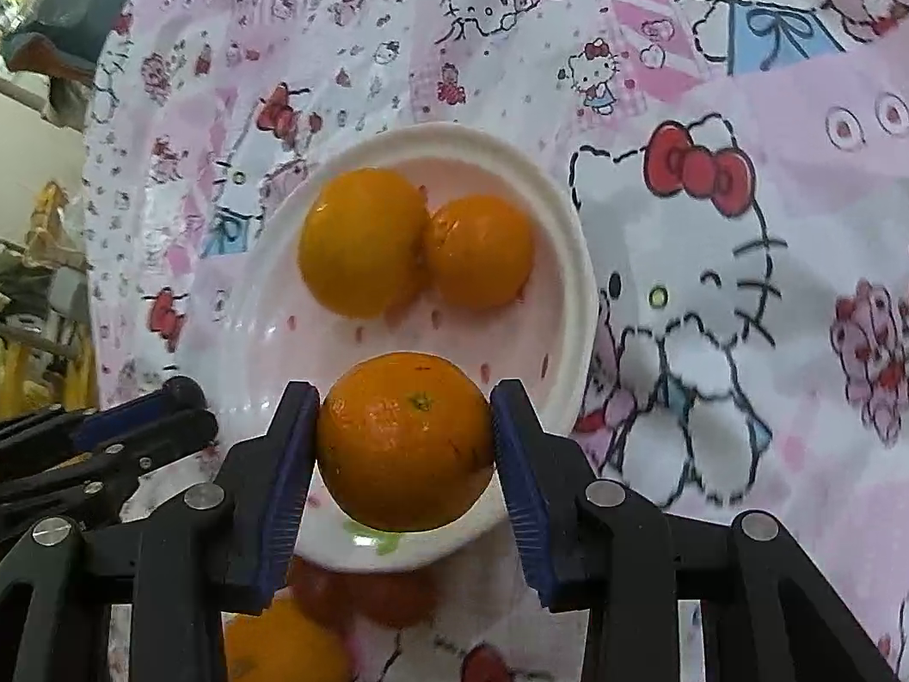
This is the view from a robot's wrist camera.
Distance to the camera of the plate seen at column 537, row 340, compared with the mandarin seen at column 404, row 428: farther.
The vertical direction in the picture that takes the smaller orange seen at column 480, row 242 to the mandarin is down.
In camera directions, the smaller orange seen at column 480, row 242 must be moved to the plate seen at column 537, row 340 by 0.022m to the right, 0.036m down and 0.000m forward.
